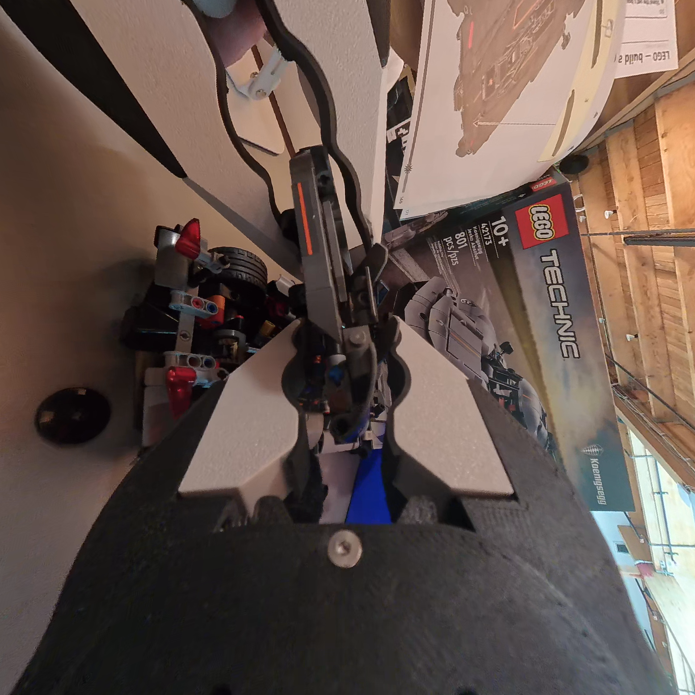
the panel near x=316, y=240 depth (mm) = 89
the spot at pixel x=78, y=104 depth (mm) = 157
the part-built car chassis near x=199, y=319 depth (mm) = 160
the black disc near x=71, y=414 depth (mm) = 124
the spot at pixel x=50, y=89 depth (mm) = 147
the open instruction booklet near x=488, y=93 depth (mm) = 199
